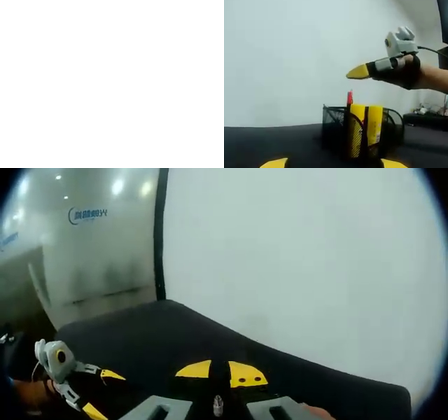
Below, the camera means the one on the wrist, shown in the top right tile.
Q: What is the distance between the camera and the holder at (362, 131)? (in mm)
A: around 226 millimetres
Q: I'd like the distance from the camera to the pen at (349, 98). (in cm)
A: around 26.3 centimetres
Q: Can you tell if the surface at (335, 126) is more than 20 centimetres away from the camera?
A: yep
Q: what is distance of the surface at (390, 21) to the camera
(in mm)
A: around 1131 millimetres
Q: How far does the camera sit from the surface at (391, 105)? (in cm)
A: around 100.0 centimetres
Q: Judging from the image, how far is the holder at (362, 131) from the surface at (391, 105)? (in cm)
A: around 88.8 centimetres
